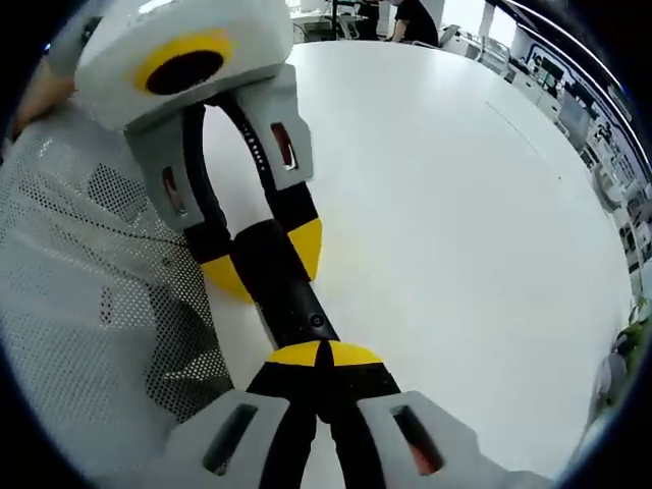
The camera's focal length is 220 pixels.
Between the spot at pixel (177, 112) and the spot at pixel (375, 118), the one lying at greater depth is the spot at pixel (375, 118).
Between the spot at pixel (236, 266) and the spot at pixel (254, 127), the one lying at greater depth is the spot at pixel (236, 266).
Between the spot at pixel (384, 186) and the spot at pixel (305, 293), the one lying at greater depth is the spot at pixel (384, 186).
